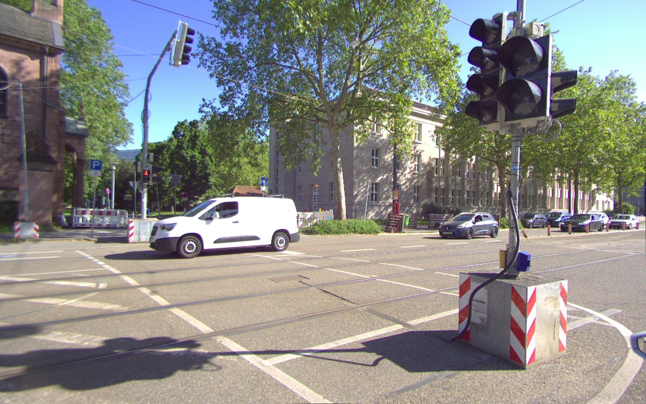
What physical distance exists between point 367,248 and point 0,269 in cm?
988

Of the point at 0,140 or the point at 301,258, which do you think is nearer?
the point at 301,258

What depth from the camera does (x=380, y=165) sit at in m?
35.3

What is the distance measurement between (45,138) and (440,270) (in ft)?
68.9

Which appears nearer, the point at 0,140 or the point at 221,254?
the point at 221,254

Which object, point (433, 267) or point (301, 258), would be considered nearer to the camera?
point (433, 267)

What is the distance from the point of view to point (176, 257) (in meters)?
9.65

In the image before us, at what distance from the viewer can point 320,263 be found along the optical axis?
28.8ft

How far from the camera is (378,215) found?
35.1m

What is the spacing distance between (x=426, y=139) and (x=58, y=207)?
3492 cm

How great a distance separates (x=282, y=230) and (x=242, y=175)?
208ft

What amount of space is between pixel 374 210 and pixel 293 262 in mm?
26684

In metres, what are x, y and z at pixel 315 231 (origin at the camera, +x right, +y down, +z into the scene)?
(-0.56, 1.50, 19.02)

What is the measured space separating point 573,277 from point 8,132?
80.9 ft

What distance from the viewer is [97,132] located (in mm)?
32520

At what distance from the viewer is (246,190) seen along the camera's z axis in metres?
63.1

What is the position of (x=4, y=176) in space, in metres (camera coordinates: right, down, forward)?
(-16.62, -1.40, 17.14)

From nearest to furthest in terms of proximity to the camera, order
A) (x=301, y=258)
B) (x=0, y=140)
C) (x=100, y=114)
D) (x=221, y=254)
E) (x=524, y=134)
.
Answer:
(x=524, y=134) < (x=301, y=258) < (x=221, y=254) < (x=0, y=140) < (x=100, y=114)

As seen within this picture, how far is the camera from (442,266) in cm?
859

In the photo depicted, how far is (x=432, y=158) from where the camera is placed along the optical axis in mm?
40051

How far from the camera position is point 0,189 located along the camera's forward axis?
17.0 m

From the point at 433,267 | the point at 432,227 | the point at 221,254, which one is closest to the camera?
the point at 433,267

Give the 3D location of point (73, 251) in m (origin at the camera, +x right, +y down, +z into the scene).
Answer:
(-8.27, 1.49, 10.86)
